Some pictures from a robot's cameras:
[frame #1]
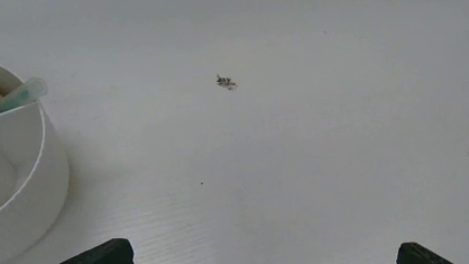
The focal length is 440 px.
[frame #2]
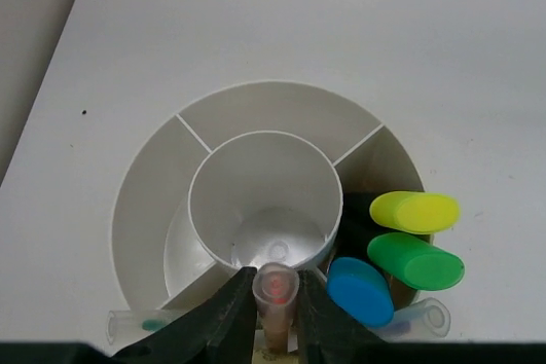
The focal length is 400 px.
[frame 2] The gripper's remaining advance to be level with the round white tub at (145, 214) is 5.3 centimeters.
